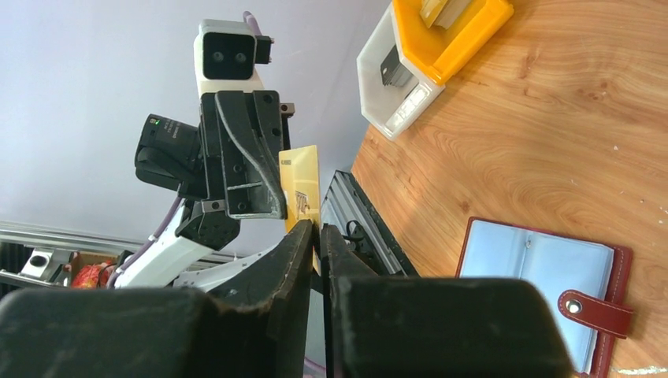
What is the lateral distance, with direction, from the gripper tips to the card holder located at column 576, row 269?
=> Right: 201 mm
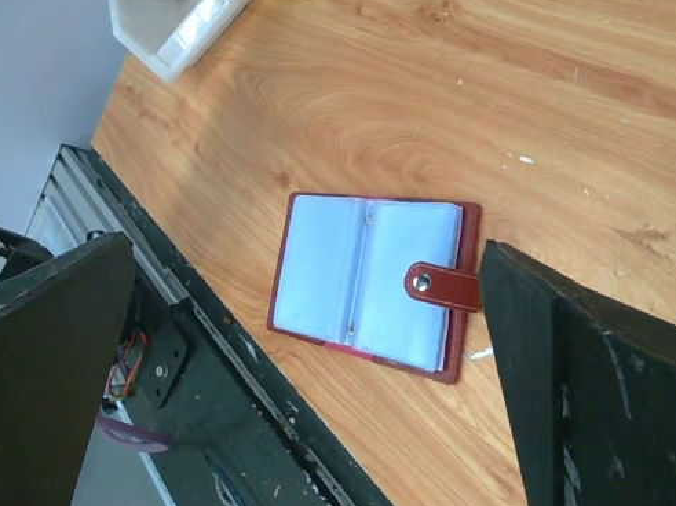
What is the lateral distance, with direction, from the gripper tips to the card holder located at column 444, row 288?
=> Right: 68 mm
